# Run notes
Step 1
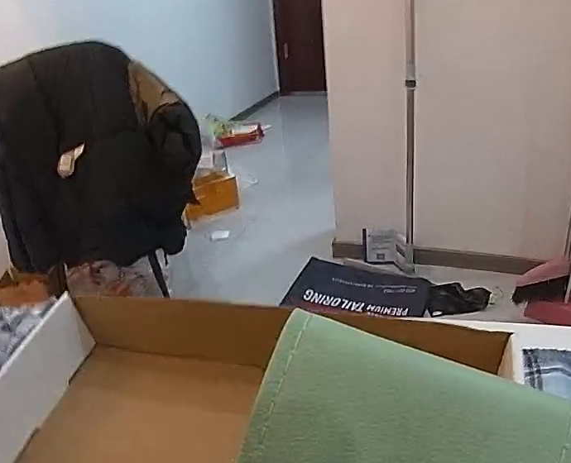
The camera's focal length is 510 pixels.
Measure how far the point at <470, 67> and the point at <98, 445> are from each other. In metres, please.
1.39
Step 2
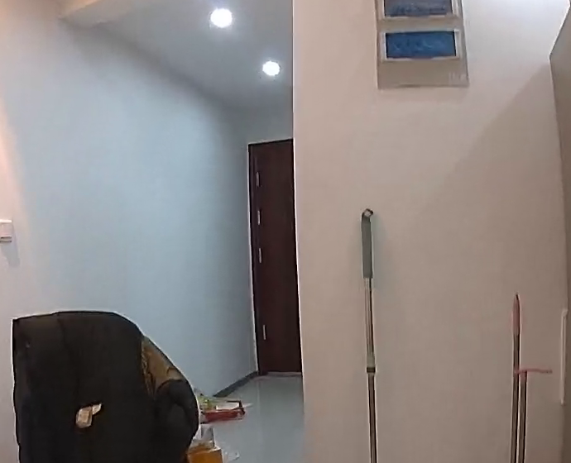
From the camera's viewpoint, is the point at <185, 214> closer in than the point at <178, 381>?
No
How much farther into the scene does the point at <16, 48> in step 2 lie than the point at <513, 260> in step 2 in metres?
0.48
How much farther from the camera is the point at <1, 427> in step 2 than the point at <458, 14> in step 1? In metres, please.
0.51
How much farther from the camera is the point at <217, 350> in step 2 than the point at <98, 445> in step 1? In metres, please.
3.69
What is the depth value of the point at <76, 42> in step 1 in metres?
1.28
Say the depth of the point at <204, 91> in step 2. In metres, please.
4.06
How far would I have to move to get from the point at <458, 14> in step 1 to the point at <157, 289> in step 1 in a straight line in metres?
1.29
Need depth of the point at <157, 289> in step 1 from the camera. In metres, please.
1.72
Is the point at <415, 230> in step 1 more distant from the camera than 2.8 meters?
No
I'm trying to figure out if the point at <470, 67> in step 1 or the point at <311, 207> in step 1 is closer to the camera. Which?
point at <470, 67> in step 1
